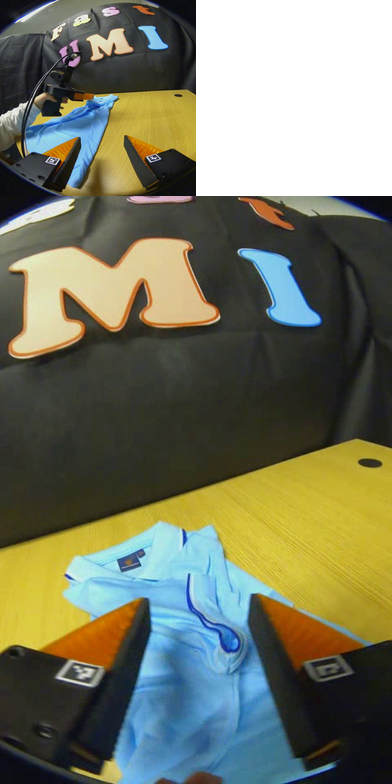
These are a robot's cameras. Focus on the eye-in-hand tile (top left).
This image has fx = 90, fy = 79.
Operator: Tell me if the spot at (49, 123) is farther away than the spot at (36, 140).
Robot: Yes
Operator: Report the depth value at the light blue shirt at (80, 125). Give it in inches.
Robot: The camera is 12.2 inches from the light blue shirt at (80, 125).
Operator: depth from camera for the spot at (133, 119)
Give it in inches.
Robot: It's 10.7 inches away.
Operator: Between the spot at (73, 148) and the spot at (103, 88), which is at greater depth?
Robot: The spot at (103, 88) sits farther back.
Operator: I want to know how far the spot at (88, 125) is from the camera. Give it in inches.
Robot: Depth: 11.5 inches.
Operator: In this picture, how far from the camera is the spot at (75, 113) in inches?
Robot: The depth is 16.1 inches.
